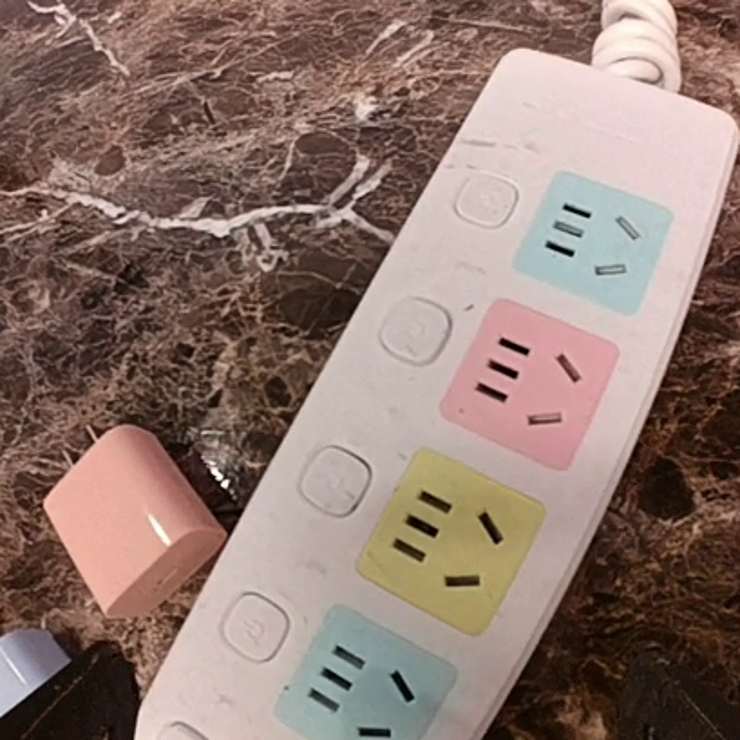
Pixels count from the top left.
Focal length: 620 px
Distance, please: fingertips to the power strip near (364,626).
4.2 cm
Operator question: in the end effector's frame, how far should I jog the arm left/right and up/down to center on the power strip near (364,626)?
0.3 cm left and 2.4 cm down
